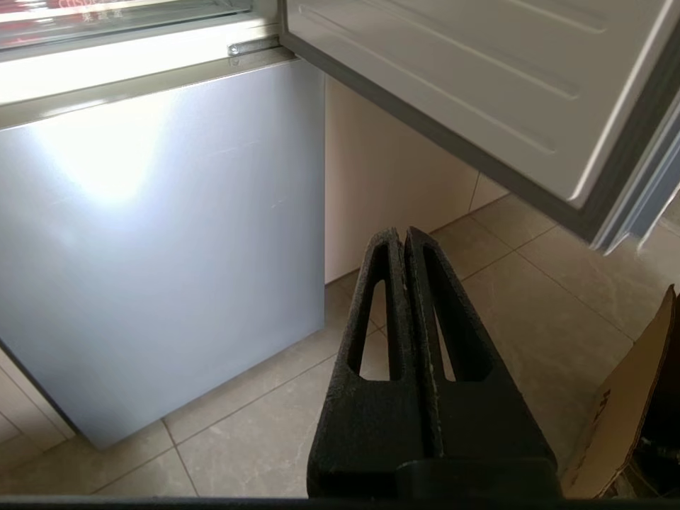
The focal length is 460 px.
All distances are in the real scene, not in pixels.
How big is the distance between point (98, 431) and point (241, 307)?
0.404 m

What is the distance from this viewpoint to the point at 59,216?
0.676 metres

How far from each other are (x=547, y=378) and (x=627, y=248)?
647 millimetres

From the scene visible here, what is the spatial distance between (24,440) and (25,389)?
161 mm

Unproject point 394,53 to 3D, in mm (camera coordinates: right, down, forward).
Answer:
(62, -234, 526)

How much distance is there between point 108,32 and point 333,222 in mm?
639

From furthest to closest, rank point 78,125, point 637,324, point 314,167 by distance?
point 637,324 → point 314,167 → point 78,125

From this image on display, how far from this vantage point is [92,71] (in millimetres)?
649

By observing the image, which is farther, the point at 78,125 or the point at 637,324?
the point at 637,324

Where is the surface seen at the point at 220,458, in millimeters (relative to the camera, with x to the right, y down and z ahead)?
(-273, 465, 1057)

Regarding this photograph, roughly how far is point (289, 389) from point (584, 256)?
105.8cm

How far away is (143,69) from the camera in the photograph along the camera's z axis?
682 mm

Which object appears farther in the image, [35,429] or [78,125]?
[35,429]

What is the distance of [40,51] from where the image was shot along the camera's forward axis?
2.025 ft

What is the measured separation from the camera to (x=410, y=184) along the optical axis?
125.0 cm

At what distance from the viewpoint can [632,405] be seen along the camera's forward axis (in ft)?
2.685

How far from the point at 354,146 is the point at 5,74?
639 mm

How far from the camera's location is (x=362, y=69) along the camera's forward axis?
1.946 feet

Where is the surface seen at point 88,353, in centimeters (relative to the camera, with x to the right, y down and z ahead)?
(-45.9, 17.8, 85.3)

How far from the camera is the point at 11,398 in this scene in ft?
3.049

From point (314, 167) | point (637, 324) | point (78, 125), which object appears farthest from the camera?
point (637, 324)

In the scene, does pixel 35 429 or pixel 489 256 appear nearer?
pixel 35 429

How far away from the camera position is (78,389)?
89.9cm
